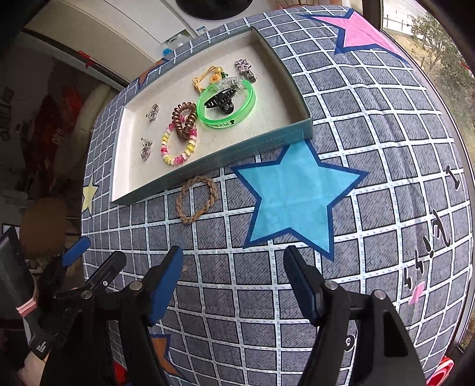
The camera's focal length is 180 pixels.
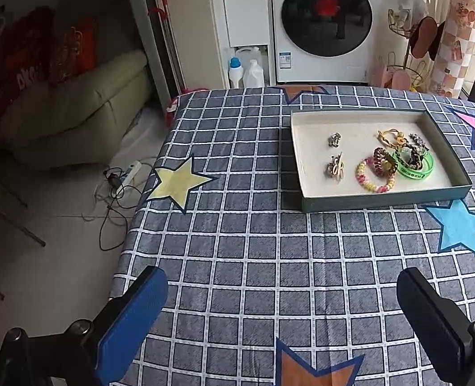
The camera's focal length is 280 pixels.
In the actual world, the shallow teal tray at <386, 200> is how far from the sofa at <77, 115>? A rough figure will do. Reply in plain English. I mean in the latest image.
Close to 1189 millimeters.
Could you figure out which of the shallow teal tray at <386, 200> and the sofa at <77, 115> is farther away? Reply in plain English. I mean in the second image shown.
It would be the sofa.
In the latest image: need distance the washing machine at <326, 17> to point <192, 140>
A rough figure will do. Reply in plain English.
Just about 1190 millimeters.
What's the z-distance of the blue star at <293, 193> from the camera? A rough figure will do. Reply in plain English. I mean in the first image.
I'd say 165 millimeters.
